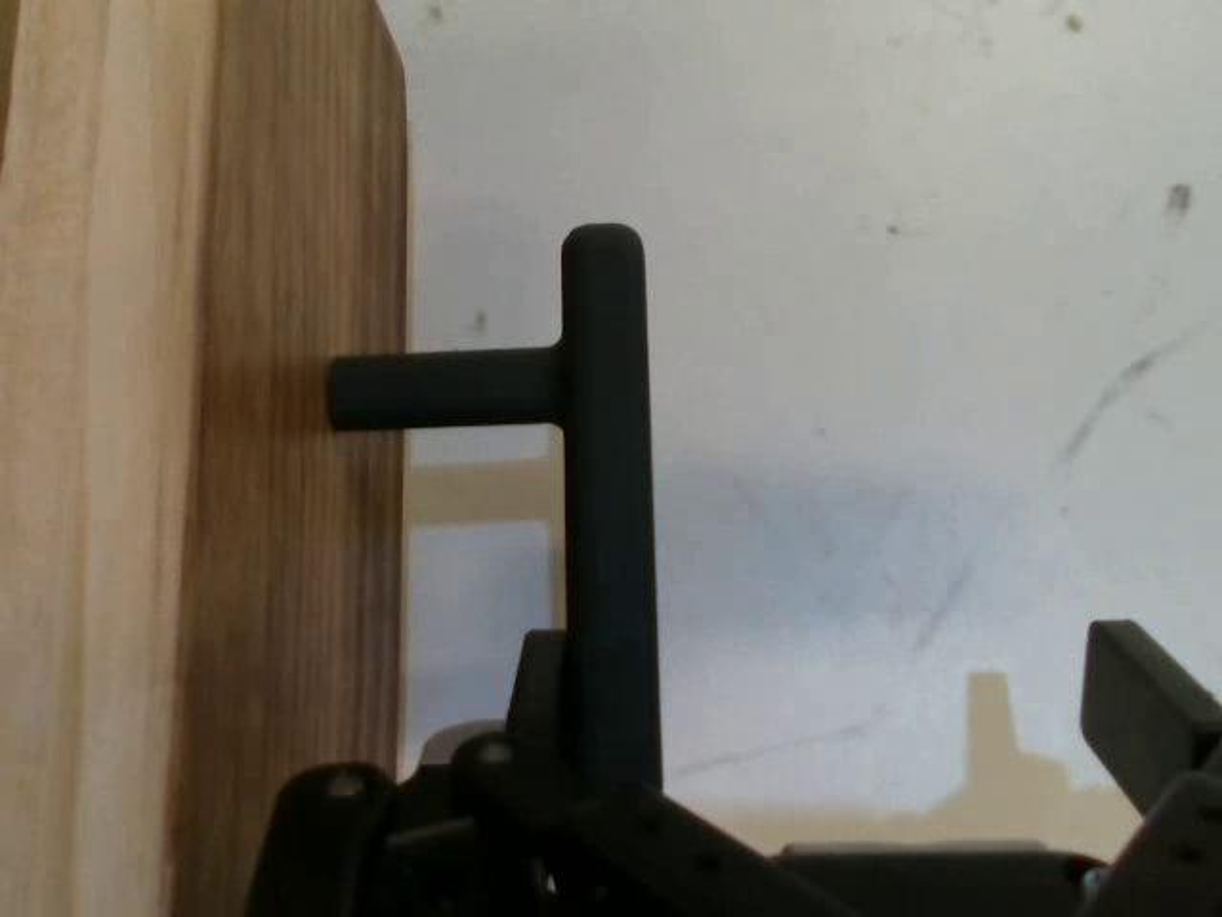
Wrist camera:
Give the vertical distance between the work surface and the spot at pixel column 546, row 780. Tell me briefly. It's 12.9cm up.
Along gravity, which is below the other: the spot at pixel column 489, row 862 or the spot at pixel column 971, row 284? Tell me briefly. It's the spot at pixel column 971, row 284.
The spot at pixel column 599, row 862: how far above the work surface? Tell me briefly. Its height is 14.3cm.
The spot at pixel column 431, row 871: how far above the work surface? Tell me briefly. Its height is 12.9cm.
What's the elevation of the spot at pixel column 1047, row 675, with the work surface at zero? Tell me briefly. It's 0.0cm up.
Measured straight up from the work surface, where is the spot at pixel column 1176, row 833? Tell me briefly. Its height is 14.0cm.
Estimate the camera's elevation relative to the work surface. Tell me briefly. The camera is at 25.4cm.
